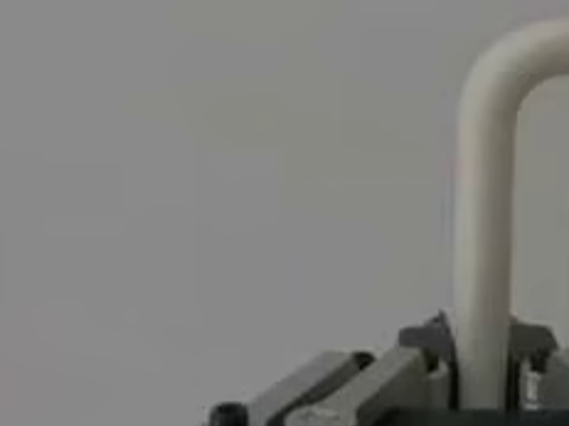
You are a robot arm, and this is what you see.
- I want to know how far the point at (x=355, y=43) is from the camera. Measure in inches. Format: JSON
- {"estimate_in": 22.9}
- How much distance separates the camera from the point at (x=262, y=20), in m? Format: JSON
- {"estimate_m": 0.598}
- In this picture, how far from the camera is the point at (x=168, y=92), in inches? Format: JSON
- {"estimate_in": 24.8}
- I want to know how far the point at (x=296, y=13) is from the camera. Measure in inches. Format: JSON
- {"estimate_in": 23.2}
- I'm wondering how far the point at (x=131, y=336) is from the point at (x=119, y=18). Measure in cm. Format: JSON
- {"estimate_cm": 26.1}
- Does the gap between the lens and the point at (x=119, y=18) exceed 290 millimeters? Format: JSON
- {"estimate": true}
